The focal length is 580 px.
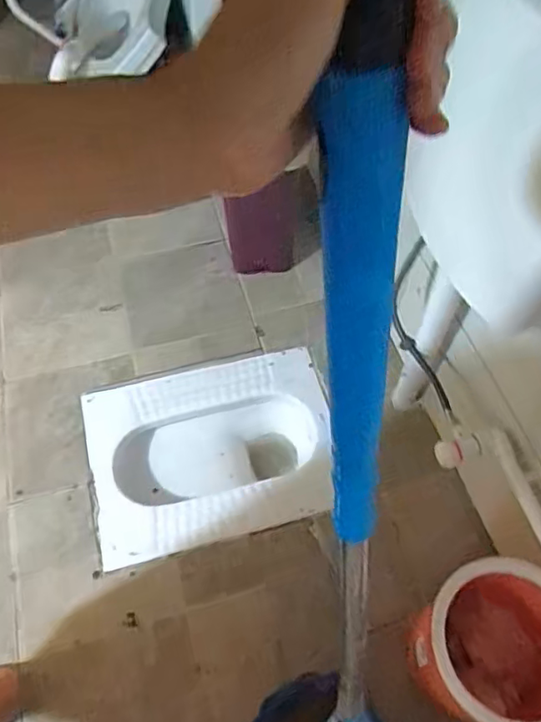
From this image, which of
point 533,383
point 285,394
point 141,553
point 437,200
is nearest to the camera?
point 533,383

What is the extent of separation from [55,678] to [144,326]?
748mm

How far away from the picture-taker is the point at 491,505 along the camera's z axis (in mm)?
930

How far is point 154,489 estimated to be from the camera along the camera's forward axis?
1188 millimetres

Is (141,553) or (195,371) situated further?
(195,371)

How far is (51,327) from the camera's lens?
1.379 m

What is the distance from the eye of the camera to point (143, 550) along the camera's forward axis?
43.26 inches

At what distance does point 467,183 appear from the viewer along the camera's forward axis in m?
0.936

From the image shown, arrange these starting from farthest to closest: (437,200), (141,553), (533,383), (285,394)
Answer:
(285,394) → (141,553) → (437,200) → (533,383)

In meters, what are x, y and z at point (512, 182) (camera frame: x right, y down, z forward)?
(0.382, -0.282, 0.913)

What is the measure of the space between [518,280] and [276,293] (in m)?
0.575

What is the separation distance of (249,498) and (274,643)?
26.3cm

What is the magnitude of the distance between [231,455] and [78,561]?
1.399 ft

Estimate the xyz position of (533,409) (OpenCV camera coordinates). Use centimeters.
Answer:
(40.1, 7.5, 88.2)

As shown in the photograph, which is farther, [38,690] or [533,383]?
[38,690]

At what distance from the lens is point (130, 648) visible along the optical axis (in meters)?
1.026

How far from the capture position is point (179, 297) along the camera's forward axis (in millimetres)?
1384

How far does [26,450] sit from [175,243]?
58.6cm

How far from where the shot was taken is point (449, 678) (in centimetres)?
80.2

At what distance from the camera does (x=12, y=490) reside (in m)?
1.168

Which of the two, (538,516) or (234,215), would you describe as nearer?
(538,516)

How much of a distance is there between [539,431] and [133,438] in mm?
774

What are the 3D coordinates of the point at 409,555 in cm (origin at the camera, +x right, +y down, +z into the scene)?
(26.1, 36.4, 108.4)
